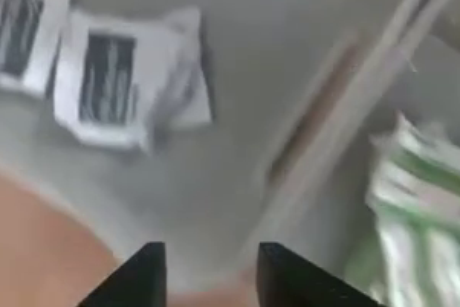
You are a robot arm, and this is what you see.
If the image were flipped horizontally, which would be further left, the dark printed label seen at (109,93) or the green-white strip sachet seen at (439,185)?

the green-white strip sachet

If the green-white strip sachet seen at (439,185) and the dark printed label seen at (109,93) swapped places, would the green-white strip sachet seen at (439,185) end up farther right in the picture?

no

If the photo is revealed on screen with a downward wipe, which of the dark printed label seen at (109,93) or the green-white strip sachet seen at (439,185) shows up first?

the dark printed label

